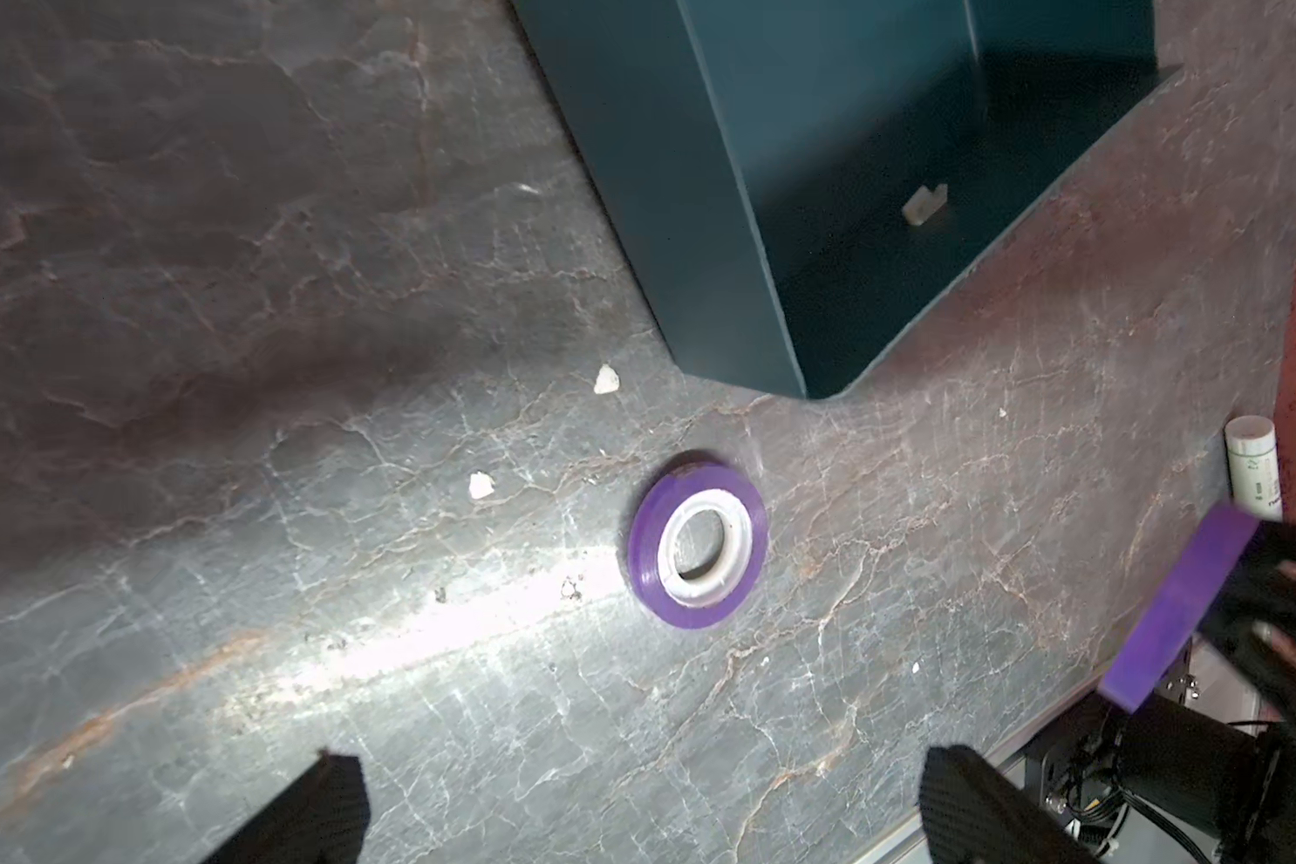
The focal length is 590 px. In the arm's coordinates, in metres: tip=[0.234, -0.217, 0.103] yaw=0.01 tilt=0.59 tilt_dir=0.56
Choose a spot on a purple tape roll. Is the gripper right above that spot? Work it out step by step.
Purple tape roll: at (700, 487)
Spot straight below the gripper: (489, 579)
Offset right in the picture ≈ 0.070 m
Offset up in the picture ≈ 0.018 m
Picture right, in the arm's axes = (cos(yaw), sin(yaw)) = (cos(0.01), sin(0.01)) = (1.000, 0.010)
Picture up, in the arm's axes = (-sin(yaw), cos(yaw)) = (-0.010, 1.000)
Move = offset right * picture right + offset up * picture up = 0.070 * (1.000, 0.010) + 0.018 * (-0.010, 1.000) = (0.070, 0.019) m
Target = tip + move = (0.234, -0.217) + (0.070, 0.019) = (0.304, -0.198) m
Distance to move = sqrt(0.070^2 + 0.019^2) = 0.073 m
Lined up (within 0.02 m)? 0.073 >= 0.02, so no
